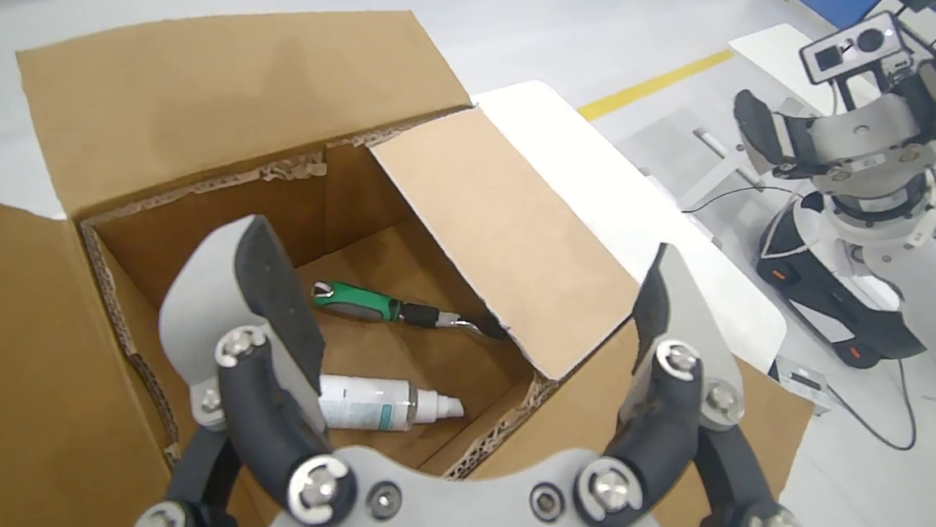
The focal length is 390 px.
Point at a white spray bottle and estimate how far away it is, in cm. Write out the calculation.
Location: (379, 406)
Edges: (389, 430), (393, 380)
Span in pixels = √((393 − 389)² + (430 − 380)²) = 50 px
Physical span ≈ 3.9 cm
Distance = focal length × physical span / span in pixels = 390 × 3.9 / 50 = 30.4 cm
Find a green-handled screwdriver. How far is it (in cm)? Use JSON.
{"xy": [366, 305], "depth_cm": 36.7}
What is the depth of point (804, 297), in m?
1.48
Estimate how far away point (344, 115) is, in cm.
30.0
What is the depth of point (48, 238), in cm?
18.3
